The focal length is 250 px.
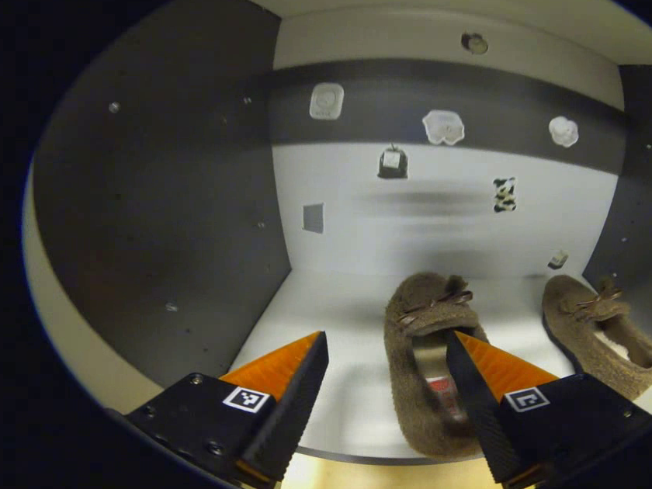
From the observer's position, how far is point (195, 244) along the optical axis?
7.09 inches

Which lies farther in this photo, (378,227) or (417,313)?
(378,227)

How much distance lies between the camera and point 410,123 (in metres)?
0.217

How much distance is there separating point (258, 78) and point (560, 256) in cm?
47.7

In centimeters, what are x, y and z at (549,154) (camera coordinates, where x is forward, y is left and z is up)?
(17.9, -24.9, 11.9)

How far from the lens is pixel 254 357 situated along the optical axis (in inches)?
8.90

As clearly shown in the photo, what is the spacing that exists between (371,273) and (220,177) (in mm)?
233

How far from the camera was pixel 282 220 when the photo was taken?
0.323 m

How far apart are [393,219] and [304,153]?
135mm

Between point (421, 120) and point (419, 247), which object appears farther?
point (419, 247)

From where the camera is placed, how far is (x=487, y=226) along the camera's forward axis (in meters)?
0.252

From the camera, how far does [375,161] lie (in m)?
0.250

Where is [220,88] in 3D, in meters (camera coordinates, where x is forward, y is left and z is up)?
(0.161, 0.103, 0.146)

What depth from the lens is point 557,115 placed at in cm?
14.9

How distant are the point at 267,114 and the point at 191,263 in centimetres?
19.9

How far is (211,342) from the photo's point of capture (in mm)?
191

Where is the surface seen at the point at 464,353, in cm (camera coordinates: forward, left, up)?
(10.5, -6.9, -6.8)

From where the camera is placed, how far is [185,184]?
16.0 centimetres

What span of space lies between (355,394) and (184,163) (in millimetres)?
246

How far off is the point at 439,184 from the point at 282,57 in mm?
253

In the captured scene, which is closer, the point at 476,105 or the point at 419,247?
the point at 476,105
